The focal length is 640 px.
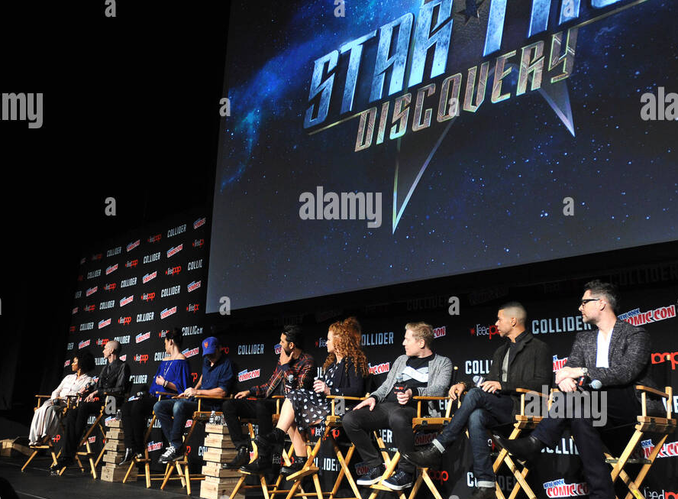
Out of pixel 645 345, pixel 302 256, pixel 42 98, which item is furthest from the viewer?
pixel 42 98

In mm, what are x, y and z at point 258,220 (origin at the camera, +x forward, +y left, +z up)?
(6296, 790, 285)

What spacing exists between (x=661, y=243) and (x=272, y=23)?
480cm

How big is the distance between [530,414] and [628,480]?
528 mm

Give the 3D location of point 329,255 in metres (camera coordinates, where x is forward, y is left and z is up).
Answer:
(5.39, 0.08, -0.05)

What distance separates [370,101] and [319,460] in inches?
119

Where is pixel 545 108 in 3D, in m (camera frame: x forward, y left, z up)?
(3.97, -1.28, 0.88)

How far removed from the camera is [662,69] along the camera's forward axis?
11.2 feet

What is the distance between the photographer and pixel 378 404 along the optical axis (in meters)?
4.15

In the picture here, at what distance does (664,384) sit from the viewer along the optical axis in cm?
335

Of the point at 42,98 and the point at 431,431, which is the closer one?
the point at 431,431

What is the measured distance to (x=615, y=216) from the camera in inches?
138

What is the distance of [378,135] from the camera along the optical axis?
5217mm

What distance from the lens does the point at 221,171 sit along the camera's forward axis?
7022mm

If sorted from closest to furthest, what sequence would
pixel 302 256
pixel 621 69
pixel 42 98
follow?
pixel 621 69 → pixel 302 256 → pixel 42 98

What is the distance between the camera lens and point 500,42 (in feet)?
14.2

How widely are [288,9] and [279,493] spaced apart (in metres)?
4.62

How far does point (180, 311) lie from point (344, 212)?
3.50 m

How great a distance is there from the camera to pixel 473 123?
4.43 meters

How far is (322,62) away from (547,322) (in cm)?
326

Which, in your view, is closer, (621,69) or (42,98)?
(621,69)

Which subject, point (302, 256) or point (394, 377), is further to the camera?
point (302, 256)

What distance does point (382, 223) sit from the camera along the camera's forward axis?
5.01m
